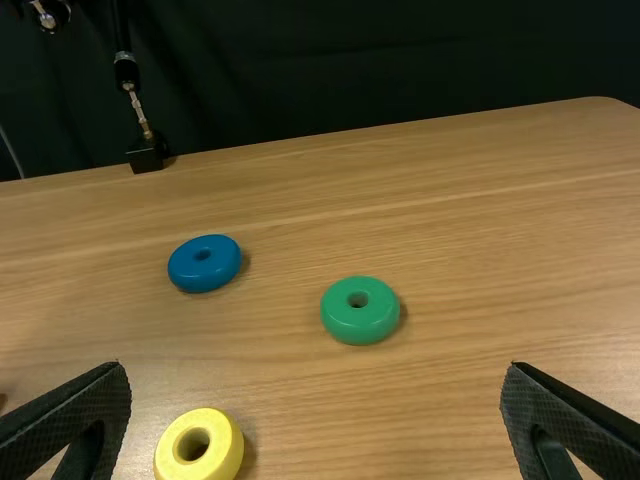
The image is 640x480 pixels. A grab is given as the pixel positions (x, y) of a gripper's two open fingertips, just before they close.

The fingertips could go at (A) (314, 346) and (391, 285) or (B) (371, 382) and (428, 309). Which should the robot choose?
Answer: A

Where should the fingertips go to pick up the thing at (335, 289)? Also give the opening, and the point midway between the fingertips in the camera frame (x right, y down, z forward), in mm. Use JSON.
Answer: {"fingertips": [[307, 320], [413, 313]], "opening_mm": 79, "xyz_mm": [34, 56, 291]}

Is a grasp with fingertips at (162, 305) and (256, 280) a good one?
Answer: No

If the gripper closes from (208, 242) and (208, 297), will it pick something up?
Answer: Yes

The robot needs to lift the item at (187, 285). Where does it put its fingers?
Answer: [[159, 285], [251, 251]]

